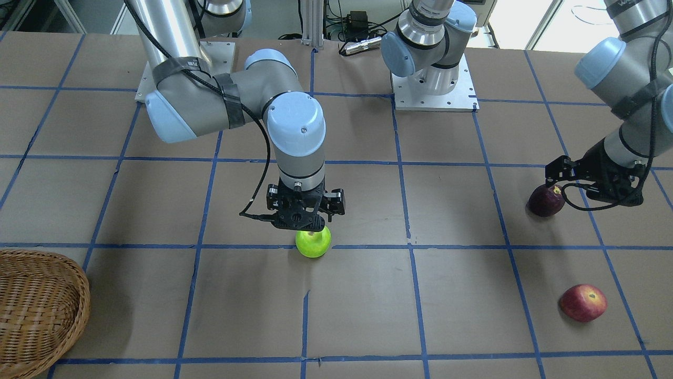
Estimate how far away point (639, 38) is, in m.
0.601
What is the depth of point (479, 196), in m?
0.943
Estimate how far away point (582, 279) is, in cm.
84.1
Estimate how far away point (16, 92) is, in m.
1.040
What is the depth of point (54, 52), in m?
1.129
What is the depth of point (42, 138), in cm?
96.6
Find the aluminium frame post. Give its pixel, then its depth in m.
(312, 10), 1.088 m
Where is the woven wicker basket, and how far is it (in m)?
(45, 298), 0.751 m
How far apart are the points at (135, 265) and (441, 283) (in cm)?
68.4
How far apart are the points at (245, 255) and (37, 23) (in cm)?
265.3
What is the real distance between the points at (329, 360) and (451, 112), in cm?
75.8
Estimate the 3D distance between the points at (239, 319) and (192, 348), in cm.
10.2
